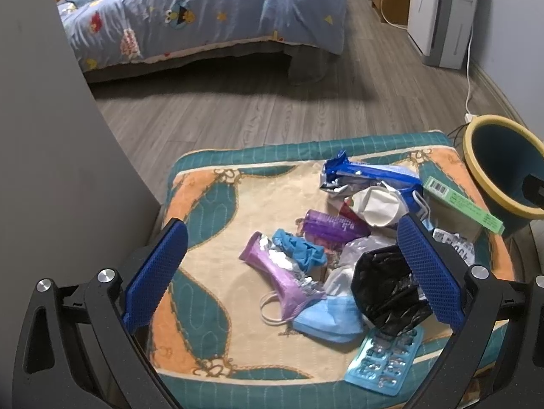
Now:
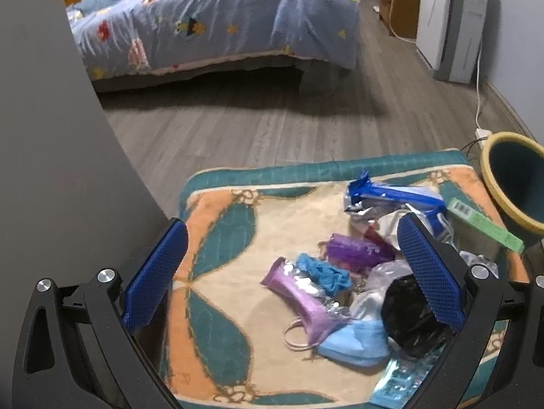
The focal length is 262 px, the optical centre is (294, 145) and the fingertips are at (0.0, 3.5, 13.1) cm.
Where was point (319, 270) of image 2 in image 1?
[293, 245]
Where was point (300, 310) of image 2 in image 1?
[275, 285]
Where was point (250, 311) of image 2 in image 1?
[229, 286]
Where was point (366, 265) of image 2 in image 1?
[342, 242]
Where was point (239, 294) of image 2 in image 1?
[219, 269]
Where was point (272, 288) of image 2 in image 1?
[249, 263]
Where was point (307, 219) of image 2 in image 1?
[287, 197]
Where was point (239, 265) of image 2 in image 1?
[219, 241]
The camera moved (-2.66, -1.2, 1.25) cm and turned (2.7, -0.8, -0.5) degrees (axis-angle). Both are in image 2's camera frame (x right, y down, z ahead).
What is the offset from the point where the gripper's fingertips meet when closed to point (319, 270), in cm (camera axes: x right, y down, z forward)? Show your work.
Match in image 1: (293, 245)
Lens distortion: too large to triangulate
Depth ≈ 28.1 cm
Right of the camera ≈ 3.0 cm
Down from the camera ≈ 14.6 cm
Offset = (right, down, depth) − fingertips = (3.0, 14.6, 28.1) − (0.0, 3.5, 13.1) = (3.0, 11.1, 15.0) cm
Between the fingers? no
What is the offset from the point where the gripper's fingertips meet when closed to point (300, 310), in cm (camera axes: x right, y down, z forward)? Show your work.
Match in image 1: (275, 285)
Lens distortion: too large to triangulate
Depth ≈ 25.4 cm
Right of the camera ≈ 0.7 cm
Down from the camera ≈ 18.7 cm
Offset = (right, down, depth) − fingertips = (0.7, 18.7, 25.4) − (0.0, 3.5, 13.1) = (0.7, 15.2, 12.3) cm
Between the fingers? no
